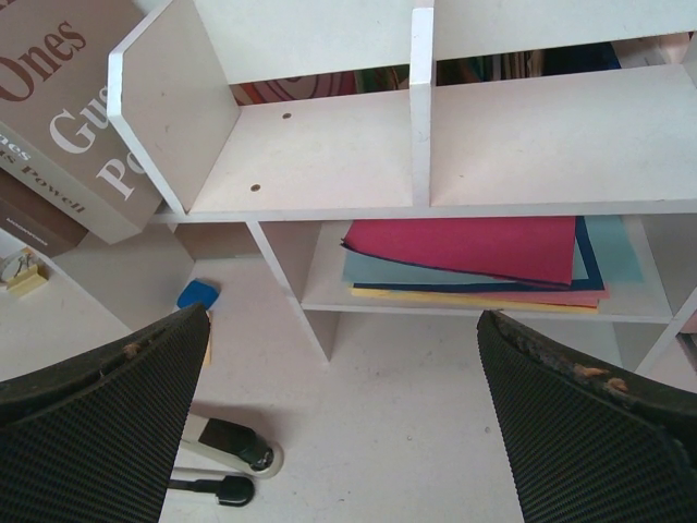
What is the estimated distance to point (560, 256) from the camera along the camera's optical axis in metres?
0.372

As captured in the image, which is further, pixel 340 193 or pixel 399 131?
pixel 399 131

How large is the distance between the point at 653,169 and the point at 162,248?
0.548 meters

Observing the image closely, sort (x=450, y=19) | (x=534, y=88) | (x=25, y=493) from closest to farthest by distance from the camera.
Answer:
(x=25, y=493)
(x=450, y=19)
(x=534, y=88)

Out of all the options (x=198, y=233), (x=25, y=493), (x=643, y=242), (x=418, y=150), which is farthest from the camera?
(x=198, y=233)

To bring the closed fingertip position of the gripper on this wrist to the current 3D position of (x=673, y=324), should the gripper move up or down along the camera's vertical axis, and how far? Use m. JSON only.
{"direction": "down", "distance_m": 0.029}

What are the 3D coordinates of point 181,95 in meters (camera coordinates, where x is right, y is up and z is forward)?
(-0.125, 0.129, 0.323)

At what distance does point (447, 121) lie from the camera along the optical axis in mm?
337

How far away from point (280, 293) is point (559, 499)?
0.513 metres

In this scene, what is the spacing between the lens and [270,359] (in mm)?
527

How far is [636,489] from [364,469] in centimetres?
39.6

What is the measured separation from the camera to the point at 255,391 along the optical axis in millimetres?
504

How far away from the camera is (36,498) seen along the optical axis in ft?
0.233

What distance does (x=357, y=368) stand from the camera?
49.6cm

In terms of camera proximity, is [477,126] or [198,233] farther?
[198,233]

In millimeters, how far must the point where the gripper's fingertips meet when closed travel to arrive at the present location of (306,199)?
180

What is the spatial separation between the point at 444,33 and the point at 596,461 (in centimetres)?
32.5

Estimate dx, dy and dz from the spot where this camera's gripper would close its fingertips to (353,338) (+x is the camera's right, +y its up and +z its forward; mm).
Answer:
(9, -70, 372)

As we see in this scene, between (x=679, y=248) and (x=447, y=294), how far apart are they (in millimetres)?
178

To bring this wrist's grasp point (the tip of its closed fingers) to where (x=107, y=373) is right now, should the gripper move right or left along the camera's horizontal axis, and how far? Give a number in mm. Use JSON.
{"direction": "left", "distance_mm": 48}

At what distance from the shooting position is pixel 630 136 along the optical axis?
28.7 cm

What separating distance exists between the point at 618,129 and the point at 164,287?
1.781 ft

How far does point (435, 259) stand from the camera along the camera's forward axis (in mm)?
398

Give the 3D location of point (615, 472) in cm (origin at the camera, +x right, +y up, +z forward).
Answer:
(4.7, -3.6, 7.4)

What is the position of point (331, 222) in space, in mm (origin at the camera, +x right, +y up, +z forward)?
(-17, 47, 470)

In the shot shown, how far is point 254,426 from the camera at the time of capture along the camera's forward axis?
478 millimetres
